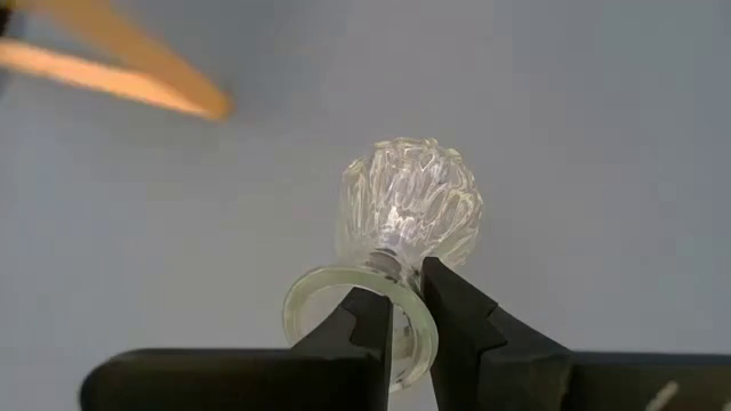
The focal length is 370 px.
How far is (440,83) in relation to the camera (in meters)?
0.27

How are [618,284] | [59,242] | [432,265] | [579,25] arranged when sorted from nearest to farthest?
1. [432,265]
2. [618,284]
3. [579,25]
4. [59,242]

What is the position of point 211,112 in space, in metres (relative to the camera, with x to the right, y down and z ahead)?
(-0.119, -0.073, 0.279)

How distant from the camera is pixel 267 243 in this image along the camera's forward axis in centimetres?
27.4

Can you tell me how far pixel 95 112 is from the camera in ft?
1.02

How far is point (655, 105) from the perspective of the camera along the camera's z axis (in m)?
0.24

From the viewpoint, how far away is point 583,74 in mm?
253

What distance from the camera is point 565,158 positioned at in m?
0.25

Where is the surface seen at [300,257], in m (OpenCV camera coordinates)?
(-0.049, 0.035, 0.269)

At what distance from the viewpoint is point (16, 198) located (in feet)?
1.03

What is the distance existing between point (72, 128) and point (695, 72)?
475 millimetres

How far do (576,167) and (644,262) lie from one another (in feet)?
0.24

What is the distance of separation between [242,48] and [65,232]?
0.689 feet

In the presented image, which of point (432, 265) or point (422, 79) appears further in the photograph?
point (422, 79)

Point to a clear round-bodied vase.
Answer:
(408,206)

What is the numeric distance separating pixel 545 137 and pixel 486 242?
0.08 m

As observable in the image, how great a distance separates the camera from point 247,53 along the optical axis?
295mm
